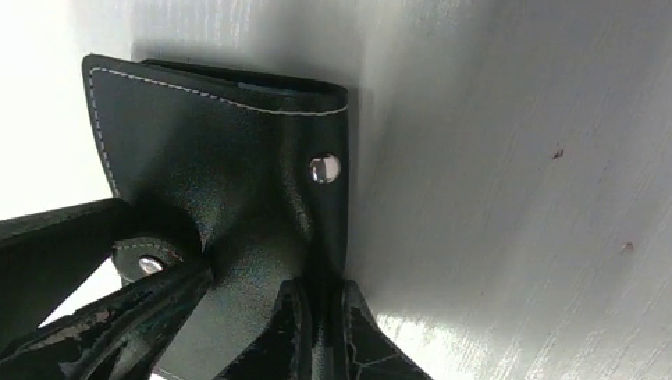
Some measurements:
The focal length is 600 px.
camera depth of the surface at (333,302): 12.6 cm
the surface at (92,155) behind the surface at (562,313) (depth): 7.2 cm
the surface at (24,248) camera distance: 13.6 cm
camera range to the surface at (59,157): 20.0 cm
the surface at (523,162) camera distance: 11.0 cm
distance from camera to the surface at (80,153): 19.2 cm
